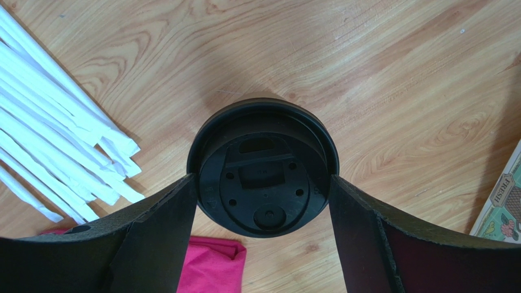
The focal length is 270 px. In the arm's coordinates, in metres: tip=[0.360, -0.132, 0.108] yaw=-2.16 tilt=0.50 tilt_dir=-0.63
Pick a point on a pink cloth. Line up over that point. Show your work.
Pink cloth: at (216, 255)
Spot straight below the gripper: (262, 182)
Error right in the picture: about -0.046 m
Error up in the picture: about -0.133 m
Picture right, in the arm's axes = (cos(yaw), sin(yaw)) = (cos(-2.16), sin(-2.16)) = (-0.556, -0.831)
Picture up, in the arm's axes = (-sin(yaw), cos(yaw)) = (0.831, -0.556)
Move = error right * picture right + error up * picture up = -0.046 * (-0.556, -0.831) + (-0.133) * (0.831, -0.556) = (-0.085, 0.112) m
Goal = tip + move = (0.360, -0.132) + (-0.085, 0.112) = (0.275, -0.020) m
Length of the move = sqrt((-0.085)^2 + 0.112^2) = 0.141 m
Lined up already (within 0.02 m)? 0.141 >= 0.02, so no
